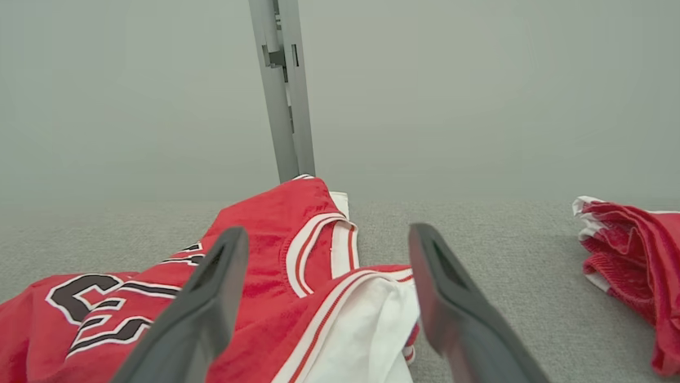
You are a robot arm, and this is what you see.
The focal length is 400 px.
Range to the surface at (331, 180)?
76.1 cm

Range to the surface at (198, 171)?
79.9 cm

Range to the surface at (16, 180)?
86.3 cm

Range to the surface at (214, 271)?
8.9 cm

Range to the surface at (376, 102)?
68.3 cm

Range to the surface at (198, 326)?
7.5 cm

